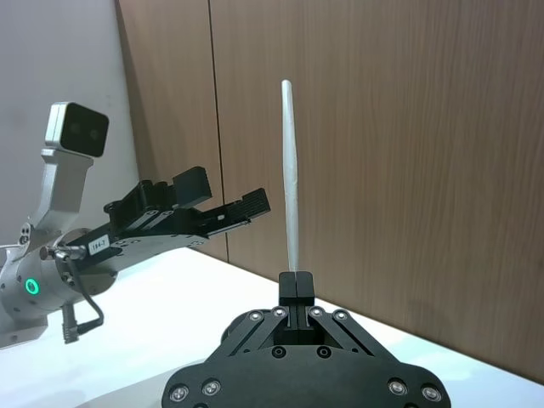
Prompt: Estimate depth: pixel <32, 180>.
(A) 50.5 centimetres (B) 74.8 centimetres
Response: B

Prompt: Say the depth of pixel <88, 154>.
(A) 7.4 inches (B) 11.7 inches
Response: B

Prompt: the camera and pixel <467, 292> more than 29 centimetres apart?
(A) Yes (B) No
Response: A

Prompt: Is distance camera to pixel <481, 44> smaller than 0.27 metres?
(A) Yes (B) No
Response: B

